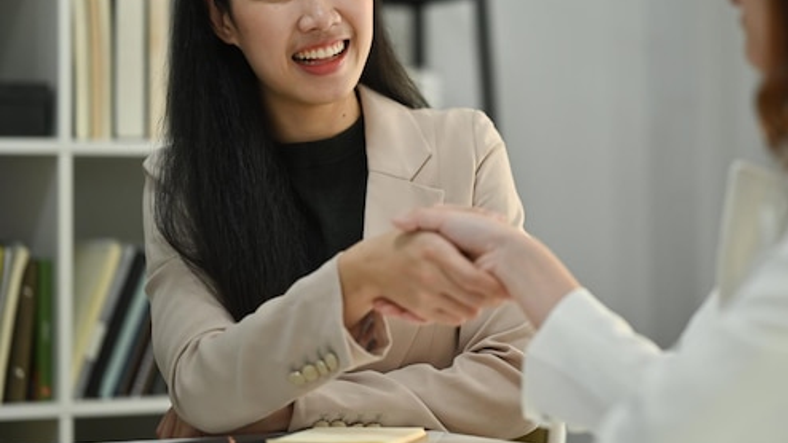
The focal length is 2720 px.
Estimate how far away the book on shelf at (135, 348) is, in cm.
530.7
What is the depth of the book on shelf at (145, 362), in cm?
531.8
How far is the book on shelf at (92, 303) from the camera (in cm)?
526.1
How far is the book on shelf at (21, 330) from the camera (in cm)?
519.4
